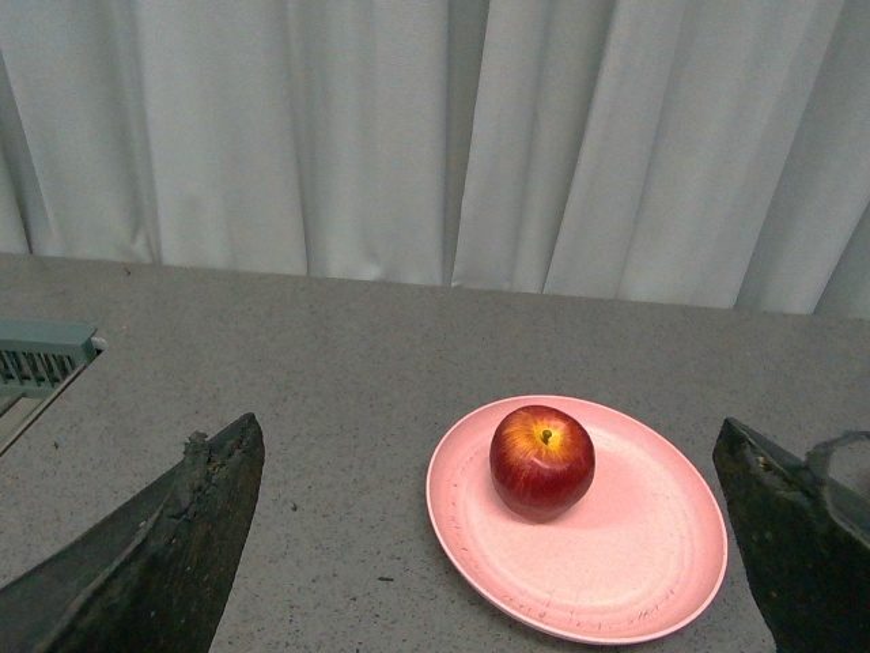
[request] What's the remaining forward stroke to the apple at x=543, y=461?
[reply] Roughly 21.1cm.
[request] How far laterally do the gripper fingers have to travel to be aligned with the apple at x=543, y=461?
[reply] Right: 6.8cm.
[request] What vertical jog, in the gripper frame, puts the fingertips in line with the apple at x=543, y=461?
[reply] Down: 20.5cm.
